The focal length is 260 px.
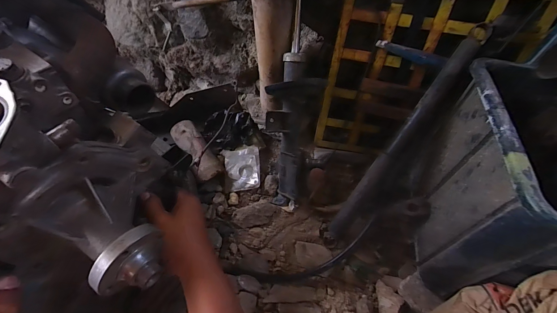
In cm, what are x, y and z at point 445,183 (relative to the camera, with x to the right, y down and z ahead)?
(36.5, 5.8, 57.6)

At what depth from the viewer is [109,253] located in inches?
9.10

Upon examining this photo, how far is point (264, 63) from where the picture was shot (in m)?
0.687

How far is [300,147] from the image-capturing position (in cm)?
84.3

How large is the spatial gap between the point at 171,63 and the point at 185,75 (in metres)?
0.061

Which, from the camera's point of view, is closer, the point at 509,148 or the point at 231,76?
the point at 509,148

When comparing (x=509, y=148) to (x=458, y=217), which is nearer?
(x=509, y=148)

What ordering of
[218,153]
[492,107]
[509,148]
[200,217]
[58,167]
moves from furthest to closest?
1. [218,153]
2. [492,107]
3. [509,148]
4. [200,217]
5. [58,167]

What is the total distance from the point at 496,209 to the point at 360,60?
45.1cm

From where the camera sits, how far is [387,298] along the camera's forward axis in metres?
0.586

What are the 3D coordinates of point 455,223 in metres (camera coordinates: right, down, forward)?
(0.332, 0.125, 0.493)

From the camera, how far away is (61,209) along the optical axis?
0.256 metres

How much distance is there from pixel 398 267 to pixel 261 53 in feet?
2.076

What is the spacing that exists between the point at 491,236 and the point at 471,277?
10.3 cm

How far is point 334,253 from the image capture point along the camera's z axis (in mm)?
649

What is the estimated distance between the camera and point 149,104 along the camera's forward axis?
0.426 meters

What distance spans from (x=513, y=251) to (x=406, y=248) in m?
0.292

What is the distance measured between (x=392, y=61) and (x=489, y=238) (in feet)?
1.478

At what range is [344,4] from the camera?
628 mm

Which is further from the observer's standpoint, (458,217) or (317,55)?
(317,55)

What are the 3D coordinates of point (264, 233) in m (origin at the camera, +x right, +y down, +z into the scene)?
(-0.036, 0.206, 0.707)

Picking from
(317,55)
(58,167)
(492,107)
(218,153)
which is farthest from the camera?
(218,153)

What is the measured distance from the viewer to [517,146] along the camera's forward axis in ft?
1.243
